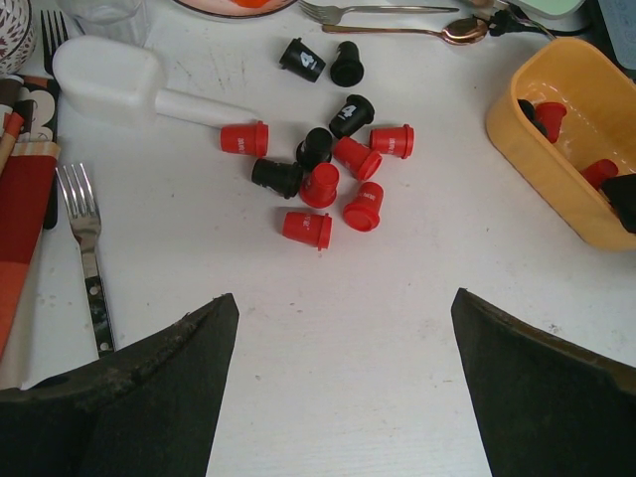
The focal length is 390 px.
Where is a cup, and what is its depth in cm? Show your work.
Location: (120, 20)
Opposite edges: (75, 23), (147, 23)
Span in the image = 147 − 75 = 72 px
Physical span ≈ 6.3 cm
Depth = focal length × physical span / span in the image = 390 × 6.3 / 72 = 34.1 cm
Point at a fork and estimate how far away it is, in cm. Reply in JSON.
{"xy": [76, 186], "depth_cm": 34.7}
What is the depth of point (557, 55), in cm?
46.3
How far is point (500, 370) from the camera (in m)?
0.101
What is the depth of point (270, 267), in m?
0.368
